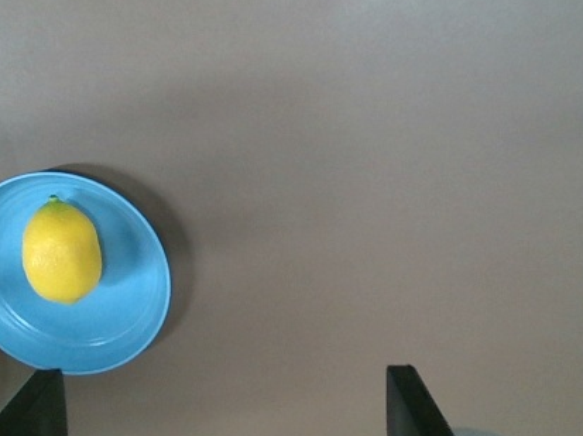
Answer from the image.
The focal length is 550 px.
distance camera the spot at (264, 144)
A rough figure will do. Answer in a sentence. It's about 18 inches away.
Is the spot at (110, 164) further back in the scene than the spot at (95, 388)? no
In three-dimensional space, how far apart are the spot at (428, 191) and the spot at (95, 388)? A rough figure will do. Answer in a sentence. I'd say 15 inches.
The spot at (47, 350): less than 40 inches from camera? yes
